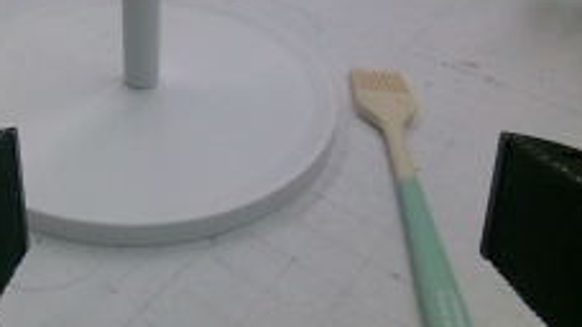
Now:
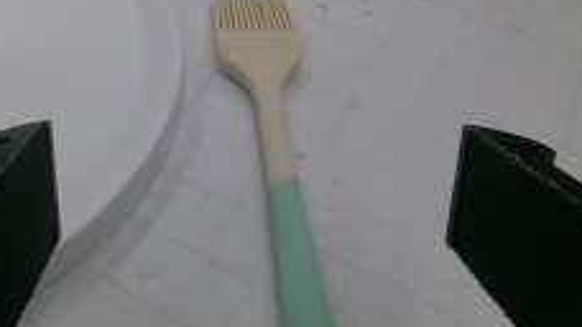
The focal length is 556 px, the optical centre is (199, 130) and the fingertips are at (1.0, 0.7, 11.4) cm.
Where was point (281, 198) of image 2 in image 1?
[406, 189]
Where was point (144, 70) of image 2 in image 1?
[311, 106]
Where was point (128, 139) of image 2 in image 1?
[305, 144]
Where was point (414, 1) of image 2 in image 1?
[495, 86]
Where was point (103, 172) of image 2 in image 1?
[287, 163]
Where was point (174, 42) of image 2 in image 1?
[330, 92]
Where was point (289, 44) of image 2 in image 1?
[406, 102]
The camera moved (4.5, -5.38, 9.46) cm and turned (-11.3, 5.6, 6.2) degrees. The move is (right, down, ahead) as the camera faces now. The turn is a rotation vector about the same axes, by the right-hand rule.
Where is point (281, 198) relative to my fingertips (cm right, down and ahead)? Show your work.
Same point in image 1: (406, 189)
Lens distortion: small
Without the rotation = (406, 189) rotated by (11.3, -5.6, -6.2) degrees = (346, 60)
Disparity in y = 60 − 198 = -138 px
Pixels from centre = 60 − 130 = -70 px
Depth = (focal length × move down − pixels from centre × move ahead) ÷ disparity = (556 × (-5.38) − (-70) × 9.46) ÷ (-138) = (-2991.28 − (-662.2)) ÷ (-138) = -2329.08 ÷ (-138) = 16.9 cm
Right of the camera = (x − centre x) × depth ÷ focal length = (281 − 199) × 16.9 ÷ 556 = 2.5 cm
Down from the camera = (y − centre y) × depth ÷ focal length = (198 − 130) × 16.9 ÷ 556 = 2.1 cm
Offset = (right, down, depth) − fingertips = (2.5, 2.1, 16.9) − (1.0, 0.7, 11.4) = (1.5, 1.4, 5.5) cm
If I closed now, would that point be between the fingertips? no
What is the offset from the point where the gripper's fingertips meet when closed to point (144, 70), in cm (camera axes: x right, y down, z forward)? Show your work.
Same point in image 1: (311, 106)
Lens distortion: small
Without the rotation = (311, 106) rotated by (11.3, -5.6, -6.2) degrees = (249, -14)
Disparity in x = 249 − 144 = 105 px
Pixels from centre = 249 − 199 = 50 px
Depth = (focal length × move right − pixels from centre × move ahead) ÷ disparity = (556 × 4.5 − 50 × 9.46) ÷ 105 = (2502 − 473) ÷ 105 = 2029 ÷ 105 = 19.3 cm
Right of the camera = (x − centre x) × depth ÷ focal length = (144 − 199) × 19.3 ÷ 556 = -1.9 cm
Down from the camera = (y − centre y) × depth ÷ focal length = (70 − 130) × 19.3 ÷ 556 = -2.1 cm
Offset = (right, down, depth) − fingertips = (-1.9, -2.1, 19.3) − (1.0, 0.7, 11.4) = (-2.9, -2.8, 7.9) cm
If I closed now, would that point be between the fingertips? no
